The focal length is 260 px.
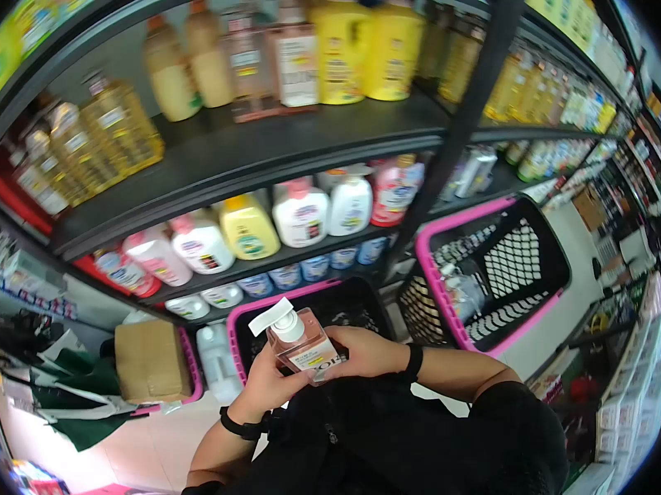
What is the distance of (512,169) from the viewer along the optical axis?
87.9 centimetres

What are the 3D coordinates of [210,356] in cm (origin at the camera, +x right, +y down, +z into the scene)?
(-45.9, 42.7, 84.0)

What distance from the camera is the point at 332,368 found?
36.0 centimetres

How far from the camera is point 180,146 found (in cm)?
43.4

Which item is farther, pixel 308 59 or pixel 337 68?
pixel 337 68

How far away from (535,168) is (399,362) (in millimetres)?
963

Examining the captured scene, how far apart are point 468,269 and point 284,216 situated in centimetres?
85.0

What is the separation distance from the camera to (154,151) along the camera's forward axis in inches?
13.59

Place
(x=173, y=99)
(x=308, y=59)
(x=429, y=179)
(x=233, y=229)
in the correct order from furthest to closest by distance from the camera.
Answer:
(x=429, y=179)
(x=233, y=229)
(x=173, y=99)
(x=308, y=59)

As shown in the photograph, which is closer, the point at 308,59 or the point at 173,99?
the point at 308,59

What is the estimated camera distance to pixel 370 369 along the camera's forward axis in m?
0.351

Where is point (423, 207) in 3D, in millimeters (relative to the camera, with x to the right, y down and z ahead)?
(266, -112, 683)

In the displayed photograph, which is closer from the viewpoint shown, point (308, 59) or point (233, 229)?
point (308, 59)

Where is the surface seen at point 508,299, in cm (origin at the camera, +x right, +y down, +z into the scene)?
(73.6, 21.5, 84.8)

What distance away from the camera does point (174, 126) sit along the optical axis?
42.2 centimetres

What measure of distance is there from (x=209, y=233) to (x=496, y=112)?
0.699m

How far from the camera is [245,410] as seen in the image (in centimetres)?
30.7

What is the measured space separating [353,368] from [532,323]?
49.2 centimetres

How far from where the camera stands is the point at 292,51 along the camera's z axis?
0.942 ft

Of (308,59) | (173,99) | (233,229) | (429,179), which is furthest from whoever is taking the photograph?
(429,179)

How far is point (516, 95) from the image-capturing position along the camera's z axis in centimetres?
40.1

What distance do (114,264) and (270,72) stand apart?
509 mm

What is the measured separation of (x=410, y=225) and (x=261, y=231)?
45.5 cm
